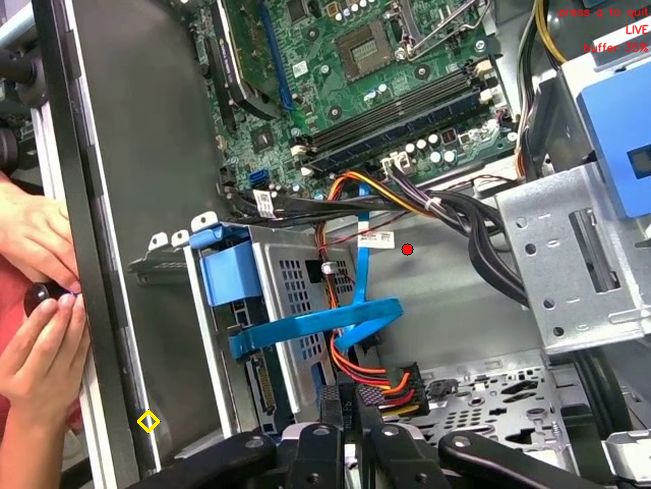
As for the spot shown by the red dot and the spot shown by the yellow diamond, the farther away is the spot shown by the red dot.
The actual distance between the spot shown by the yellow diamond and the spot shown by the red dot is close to 22 centimeters.
